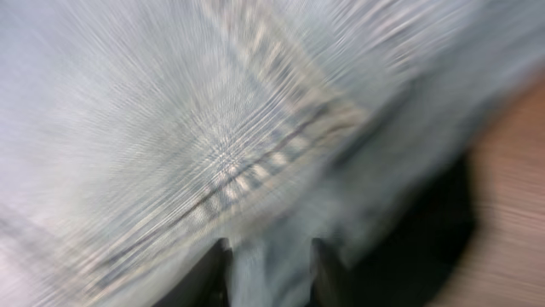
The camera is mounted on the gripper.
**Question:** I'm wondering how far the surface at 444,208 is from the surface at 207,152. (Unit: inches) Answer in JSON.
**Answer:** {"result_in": 4.7}

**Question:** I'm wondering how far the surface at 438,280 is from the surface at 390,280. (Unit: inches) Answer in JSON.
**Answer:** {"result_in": 1.1}

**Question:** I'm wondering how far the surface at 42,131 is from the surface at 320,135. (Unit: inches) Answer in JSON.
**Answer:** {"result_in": 5.6}

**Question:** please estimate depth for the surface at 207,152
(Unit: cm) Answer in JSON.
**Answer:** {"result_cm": 13.1}

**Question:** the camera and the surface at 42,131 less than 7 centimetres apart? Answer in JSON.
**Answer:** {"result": false}

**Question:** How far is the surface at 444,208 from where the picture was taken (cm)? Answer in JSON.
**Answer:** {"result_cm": 13.6}

